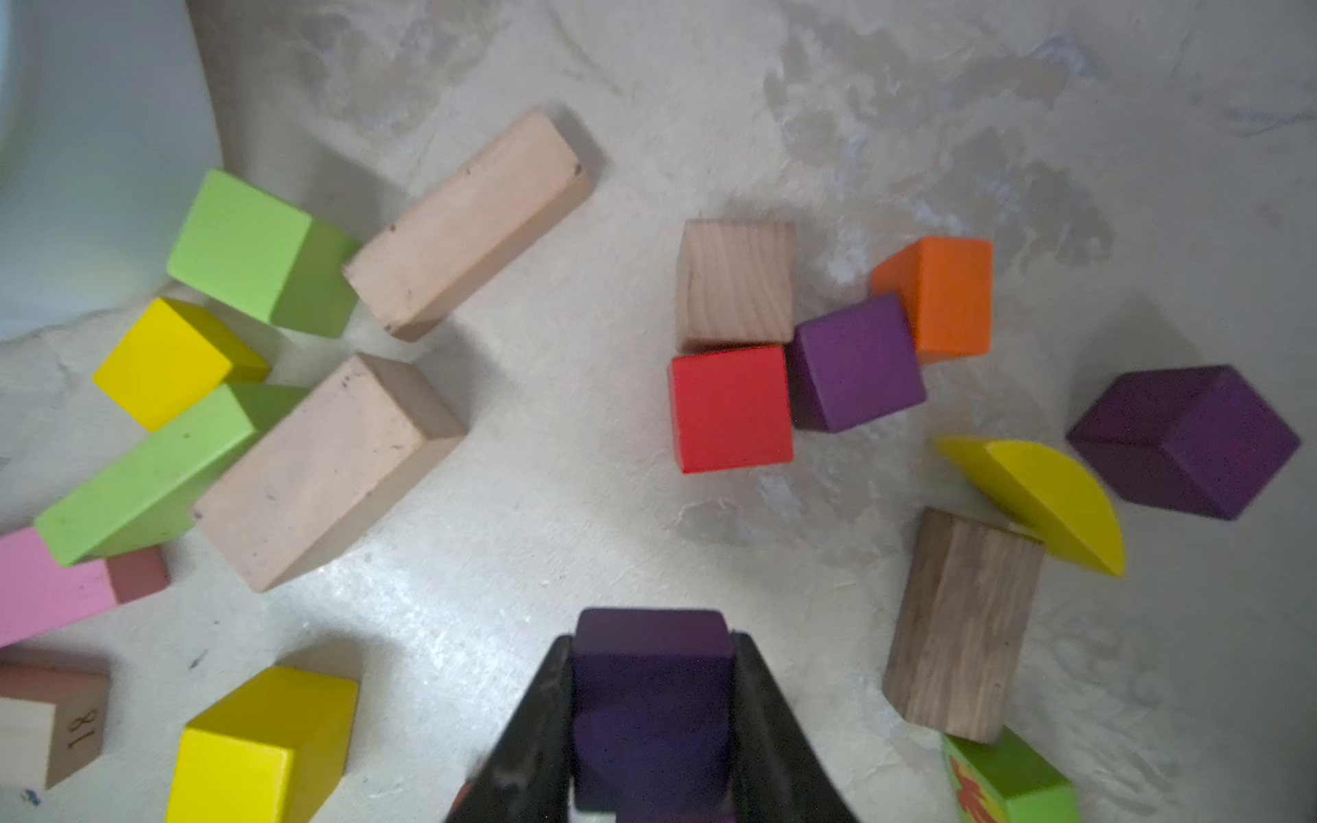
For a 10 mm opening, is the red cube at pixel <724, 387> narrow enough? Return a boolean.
false
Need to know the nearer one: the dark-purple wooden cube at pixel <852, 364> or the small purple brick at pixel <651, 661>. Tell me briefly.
The nearer one is the small purple brick.
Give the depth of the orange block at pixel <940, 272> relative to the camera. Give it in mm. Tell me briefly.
126 mm or so.
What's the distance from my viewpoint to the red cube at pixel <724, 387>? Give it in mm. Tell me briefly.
The depth is 124 mm.
